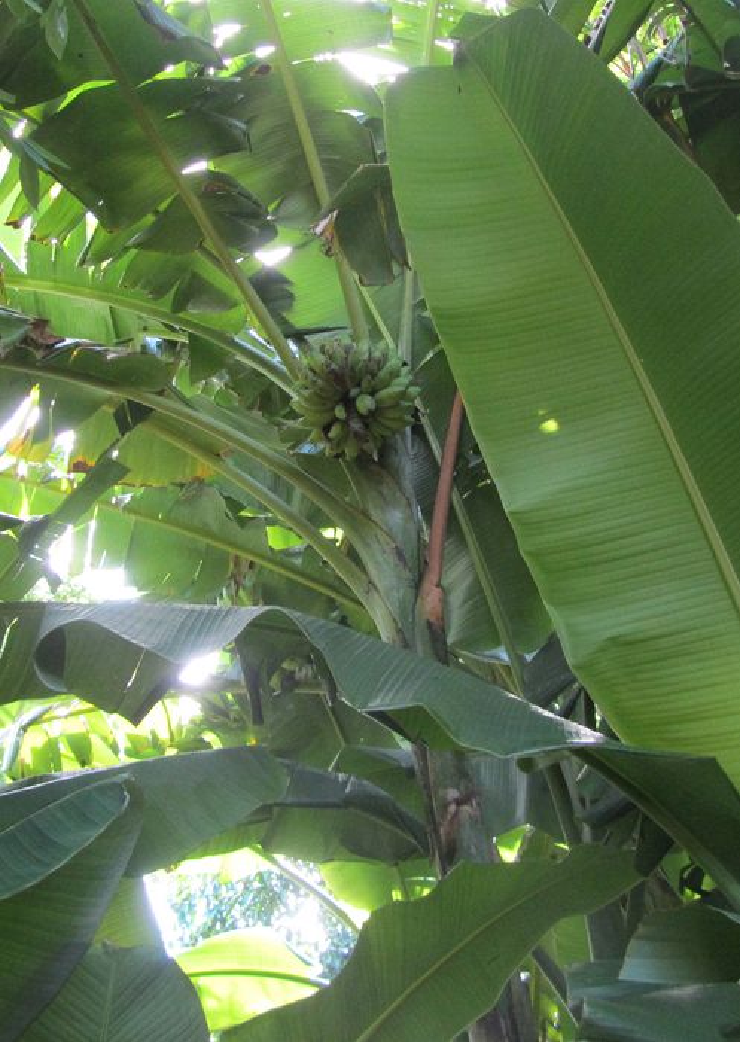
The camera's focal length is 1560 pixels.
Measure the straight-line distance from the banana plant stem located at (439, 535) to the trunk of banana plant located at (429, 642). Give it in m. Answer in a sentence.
The distance separating the banana plant stem located at (439, 535) and the trunk of banana plant located at (429, 642) is roughly 0.26 metres.
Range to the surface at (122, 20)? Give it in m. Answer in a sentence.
Along the camera's viewing axis, the surface at (122, 20) is 3.84 metres out.
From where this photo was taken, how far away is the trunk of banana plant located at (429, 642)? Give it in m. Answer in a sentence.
The z-distance from the camera to the trunk of banana plant located at (429, 642) is 3.32 metres.
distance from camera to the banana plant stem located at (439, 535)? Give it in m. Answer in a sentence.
The depth of the banana plant stem located at (439, 535) is 3.44 metres.
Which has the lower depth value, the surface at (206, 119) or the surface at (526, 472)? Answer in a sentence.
Comparing the surface at (206, 119) with the surface at (526, 472), the nearer to the camera is the surface at (526, 472).
